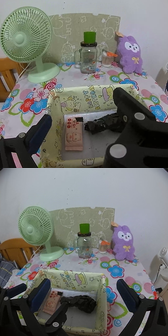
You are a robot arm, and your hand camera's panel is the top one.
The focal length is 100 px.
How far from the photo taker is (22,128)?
21.6 centimetres

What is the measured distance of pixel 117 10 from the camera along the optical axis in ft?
1.234

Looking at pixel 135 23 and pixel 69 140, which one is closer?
pixel 69 140

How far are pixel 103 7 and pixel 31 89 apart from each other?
1.724ft

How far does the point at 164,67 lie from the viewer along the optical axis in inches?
23.89

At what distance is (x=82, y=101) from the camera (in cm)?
22.1

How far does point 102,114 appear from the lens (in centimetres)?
24.5

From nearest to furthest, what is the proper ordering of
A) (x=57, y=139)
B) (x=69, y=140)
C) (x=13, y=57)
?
(x=57, y=139) → (x=69, y=140) → (x=13, y=57)

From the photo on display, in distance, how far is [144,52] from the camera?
20.89 inches

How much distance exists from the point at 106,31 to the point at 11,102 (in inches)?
22.36

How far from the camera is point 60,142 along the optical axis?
0.540 feet

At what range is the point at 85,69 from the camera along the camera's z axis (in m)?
0.426

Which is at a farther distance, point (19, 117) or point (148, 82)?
point (148, 82)

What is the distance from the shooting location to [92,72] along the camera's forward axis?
17.25 inches

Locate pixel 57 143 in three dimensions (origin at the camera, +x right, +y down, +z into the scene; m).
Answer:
(-0.052, 0.110, 0.149)

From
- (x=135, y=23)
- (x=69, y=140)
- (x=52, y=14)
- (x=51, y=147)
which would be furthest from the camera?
(x=135, y=23)

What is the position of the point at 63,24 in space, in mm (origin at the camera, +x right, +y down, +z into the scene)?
(-111, -311, 419)

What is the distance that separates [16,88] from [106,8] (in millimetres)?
596

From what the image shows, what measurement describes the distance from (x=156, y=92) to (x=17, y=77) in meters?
0.833

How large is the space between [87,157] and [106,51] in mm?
478

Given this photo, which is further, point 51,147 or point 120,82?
point 120,82

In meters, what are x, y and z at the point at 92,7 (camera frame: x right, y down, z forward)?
(0.036, -0.394, 0.370)

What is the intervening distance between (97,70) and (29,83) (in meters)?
0.328
